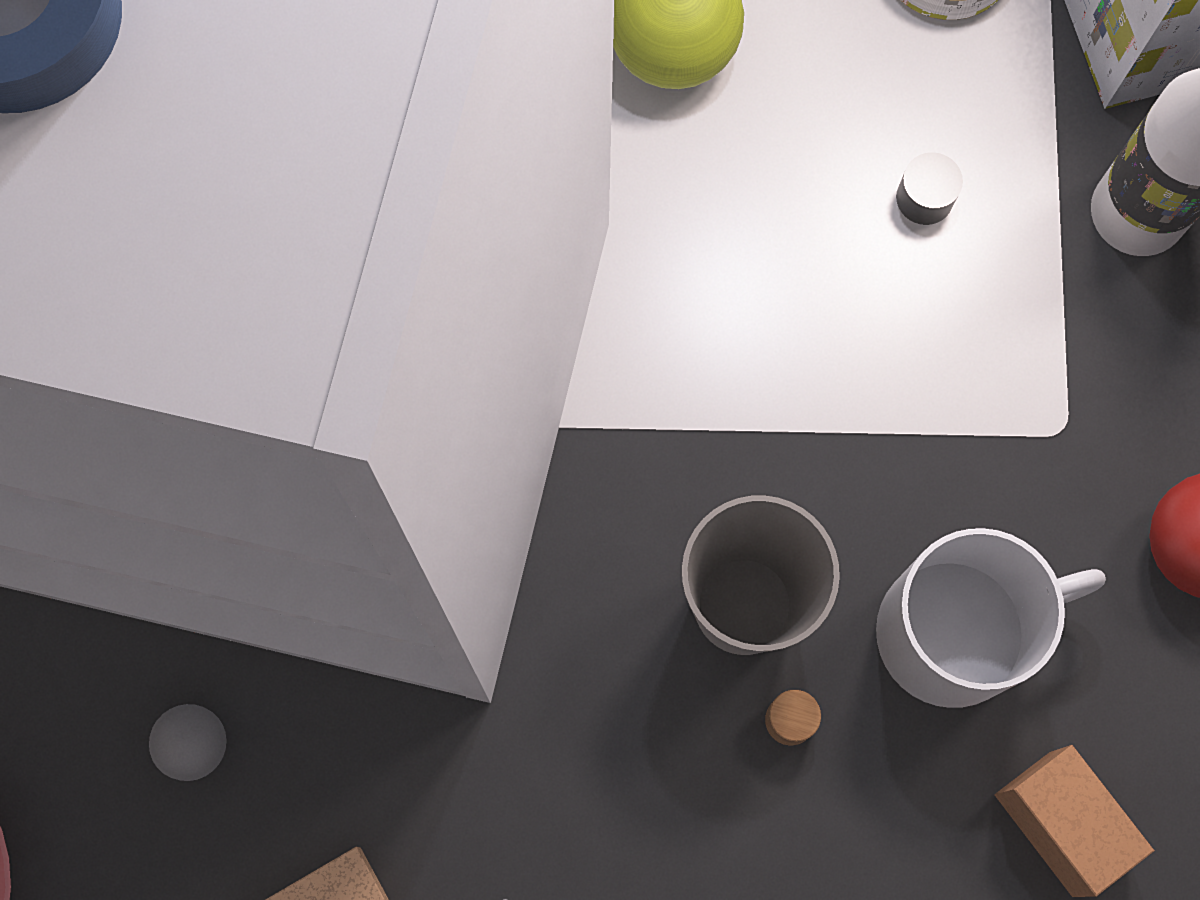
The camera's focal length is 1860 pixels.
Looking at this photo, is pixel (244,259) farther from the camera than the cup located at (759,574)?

No.

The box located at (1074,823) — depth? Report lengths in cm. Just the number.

101.1

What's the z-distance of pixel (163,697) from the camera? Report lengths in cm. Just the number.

107.8

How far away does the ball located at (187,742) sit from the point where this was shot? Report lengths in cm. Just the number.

103.0

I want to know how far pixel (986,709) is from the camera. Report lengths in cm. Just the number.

107.8

